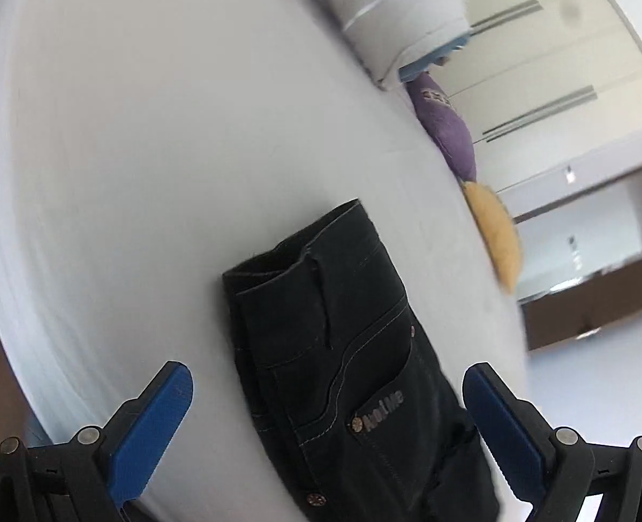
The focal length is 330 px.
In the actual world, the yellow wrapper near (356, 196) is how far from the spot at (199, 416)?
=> Yellow wrapper not visible
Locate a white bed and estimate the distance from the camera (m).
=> (165, 151), 0.167 metres
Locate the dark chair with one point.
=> No dark chair visible
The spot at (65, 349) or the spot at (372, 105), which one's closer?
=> The spot at (65, 349)
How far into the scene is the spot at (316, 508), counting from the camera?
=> 0.152 metres
